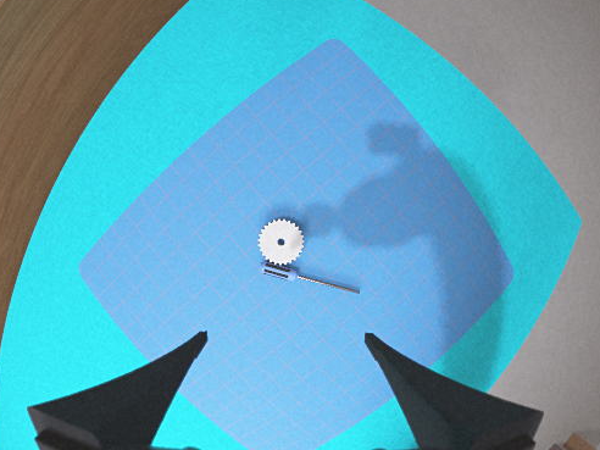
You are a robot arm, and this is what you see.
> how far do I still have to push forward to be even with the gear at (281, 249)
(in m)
It's 0.157 m.
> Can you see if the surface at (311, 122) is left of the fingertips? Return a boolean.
False
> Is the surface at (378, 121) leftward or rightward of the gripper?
Should be right.
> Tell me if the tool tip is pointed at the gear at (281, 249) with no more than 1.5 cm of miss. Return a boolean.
False
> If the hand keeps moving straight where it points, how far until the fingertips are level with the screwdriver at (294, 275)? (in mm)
Something like 159 mm.
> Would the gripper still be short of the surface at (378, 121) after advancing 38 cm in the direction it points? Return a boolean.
False
